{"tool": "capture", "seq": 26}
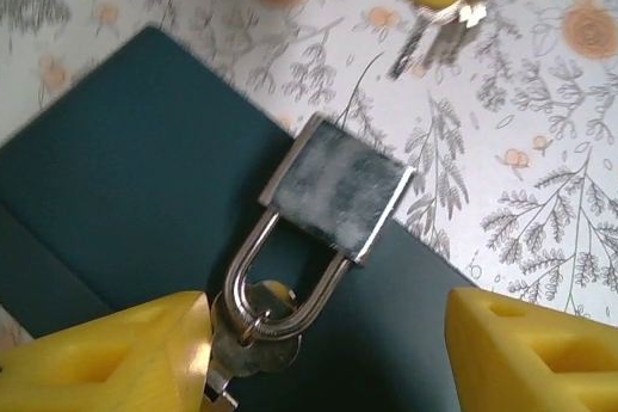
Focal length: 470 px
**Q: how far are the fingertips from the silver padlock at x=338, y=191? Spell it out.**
One inch

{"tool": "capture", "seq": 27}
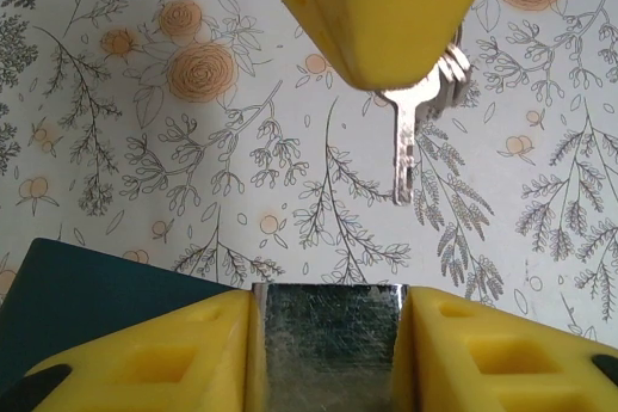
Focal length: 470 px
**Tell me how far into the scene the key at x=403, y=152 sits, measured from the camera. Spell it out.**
Four inches

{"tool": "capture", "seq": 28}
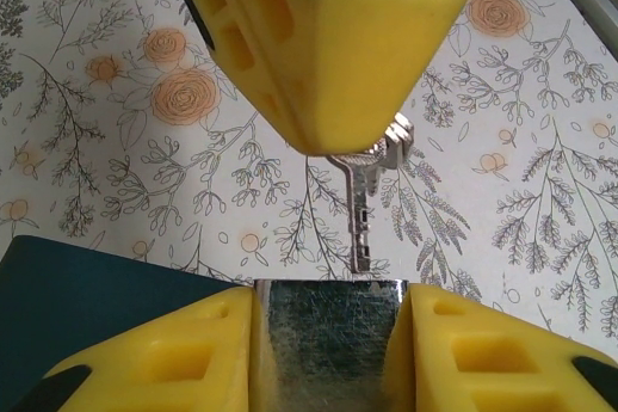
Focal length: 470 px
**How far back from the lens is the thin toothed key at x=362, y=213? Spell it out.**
Four inches

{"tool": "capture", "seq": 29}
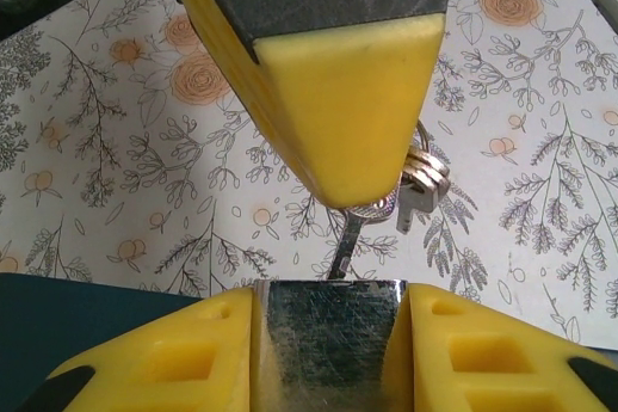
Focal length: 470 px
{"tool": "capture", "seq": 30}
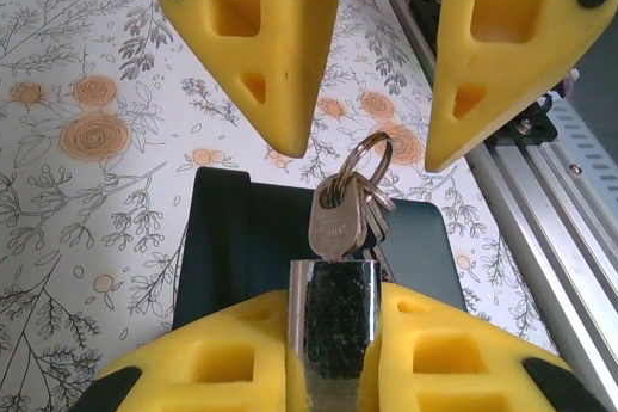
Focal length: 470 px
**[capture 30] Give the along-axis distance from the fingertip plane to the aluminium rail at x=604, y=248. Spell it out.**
Seven inches

